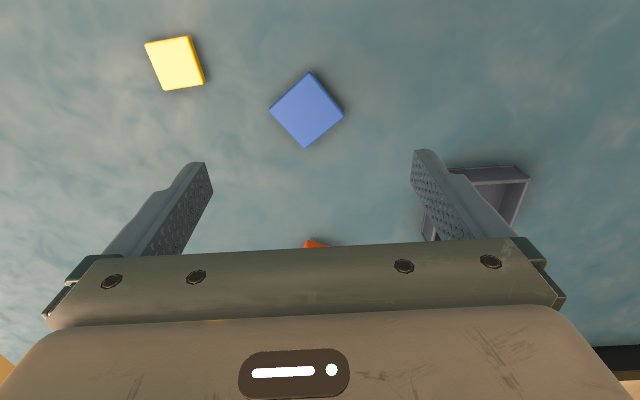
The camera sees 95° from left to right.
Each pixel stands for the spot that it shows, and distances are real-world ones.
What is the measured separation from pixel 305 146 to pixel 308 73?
6.0 cm

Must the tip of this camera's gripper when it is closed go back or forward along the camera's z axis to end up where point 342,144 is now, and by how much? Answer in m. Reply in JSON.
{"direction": "forward", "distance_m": 0.108}

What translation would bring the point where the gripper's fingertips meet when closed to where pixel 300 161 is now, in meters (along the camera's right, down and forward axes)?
(-0.013, -0.021, 0.117)

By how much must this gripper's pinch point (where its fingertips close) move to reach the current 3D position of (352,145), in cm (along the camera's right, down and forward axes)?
(3.5, -3.4, 10.9)

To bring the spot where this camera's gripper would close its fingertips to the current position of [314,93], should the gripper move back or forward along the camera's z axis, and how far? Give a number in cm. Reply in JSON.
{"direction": "forward", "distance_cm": 7.3}

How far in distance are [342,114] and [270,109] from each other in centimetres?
6.0

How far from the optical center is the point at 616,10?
21.7 centimetres

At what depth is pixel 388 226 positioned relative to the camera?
1.069 feet

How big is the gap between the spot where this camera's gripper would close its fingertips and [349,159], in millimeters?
124

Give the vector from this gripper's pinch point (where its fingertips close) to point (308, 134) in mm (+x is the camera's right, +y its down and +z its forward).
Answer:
(-4, -41, 92)

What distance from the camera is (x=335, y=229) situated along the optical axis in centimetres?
32.7

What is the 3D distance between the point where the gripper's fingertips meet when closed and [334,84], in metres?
0.113

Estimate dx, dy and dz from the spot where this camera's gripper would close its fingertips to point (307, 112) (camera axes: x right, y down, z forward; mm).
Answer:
(-5, -57, 81)

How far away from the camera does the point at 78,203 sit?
0.301m

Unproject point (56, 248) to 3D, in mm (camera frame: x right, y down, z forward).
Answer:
(-297, 55, 334)

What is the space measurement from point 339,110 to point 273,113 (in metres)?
0.055

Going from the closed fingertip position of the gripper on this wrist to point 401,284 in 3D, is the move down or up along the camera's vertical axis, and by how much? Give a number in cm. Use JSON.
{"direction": "down", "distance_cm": 3.5}

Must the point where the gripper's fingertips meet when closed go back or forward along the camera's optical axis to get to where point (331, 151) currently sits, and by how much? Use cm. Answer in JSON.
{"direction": "forward", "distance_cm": 11.2}

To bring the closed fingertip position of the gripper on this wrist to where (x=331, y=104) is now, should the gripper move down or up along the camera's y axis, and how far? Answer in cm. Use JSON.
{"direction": "up", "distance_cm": 6.2}

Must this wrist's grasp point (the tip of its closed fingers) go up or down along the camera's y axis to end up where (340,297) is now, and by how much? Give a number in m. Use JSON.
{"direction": "down", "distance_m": 0.037}
